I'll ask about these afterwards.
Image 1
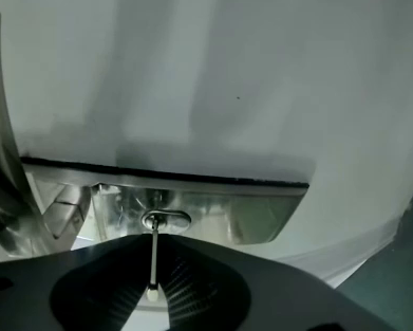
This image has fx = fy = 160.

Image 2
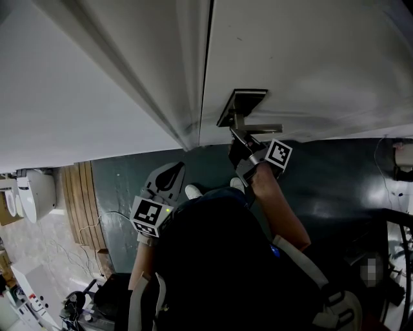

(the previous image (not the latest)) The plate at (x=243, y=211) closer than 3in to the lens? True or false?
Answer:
false
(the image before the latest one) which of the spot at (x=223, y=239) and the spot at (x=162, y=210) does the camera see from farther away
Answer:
Of the spot at (x=223, y=239) and the spot at (x=162, y=210), the more distant from the viewpoint is the spot at (x=223, y=239).
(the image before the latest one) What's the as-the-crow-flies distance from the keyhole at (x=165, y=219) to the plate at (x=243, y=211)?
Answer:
The real-world distance between the keyhole at (x=165, y=219) and the plate at (x=243, y=211) is approximately 2.6in.
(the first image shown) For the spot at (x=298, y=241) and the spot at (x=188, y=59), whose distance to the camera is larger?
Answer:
Comparing the spot at (x=188, y=59) and the spot at (x=298, y=241), the more distant object is the spot at (x=298, y=241).
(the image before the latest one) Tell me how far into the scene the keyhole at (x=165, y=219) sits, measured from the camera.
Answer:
The keyhole at (x=165, y=219) sits 5.0in from the camera.
